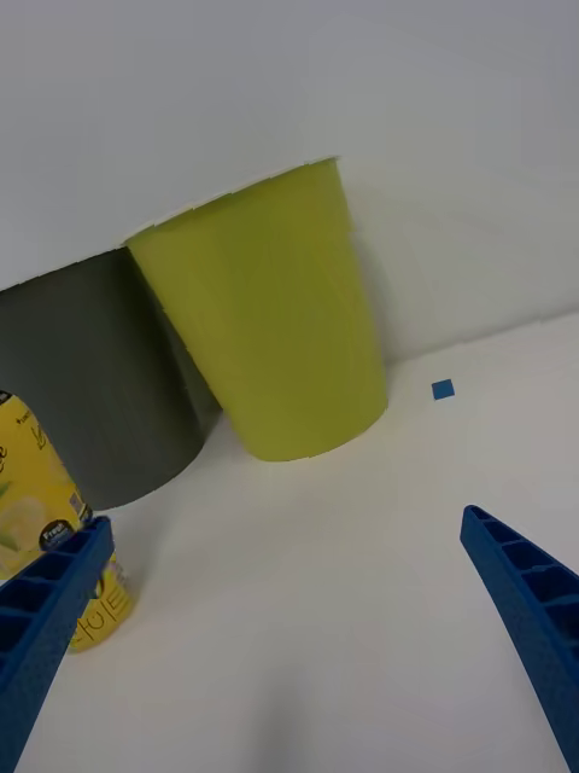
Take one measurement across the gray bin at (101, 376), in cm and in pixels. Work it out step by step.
Physical size ≈ 22.4 cm
Opposite edges: (39, 277), (161, 484)
Size in pixels = √((161 - 39)² + (484 - 277)²) = 240 px
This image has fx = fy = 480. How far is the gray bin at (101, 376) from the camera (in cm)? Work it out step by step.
Depth = focal length · physical size / size in pixels = 480 · 22.4 / 240 = 44.8 cm
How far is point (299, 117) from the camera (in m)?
0.47
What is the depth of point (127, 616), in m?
0.32
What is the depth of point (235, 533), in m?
0.36
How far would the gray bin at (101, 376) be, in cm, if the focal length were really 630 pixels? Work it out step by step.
Depth = focal length · physical size / size in pixels = 630 · 22.4 / 240 = 58.8 cm
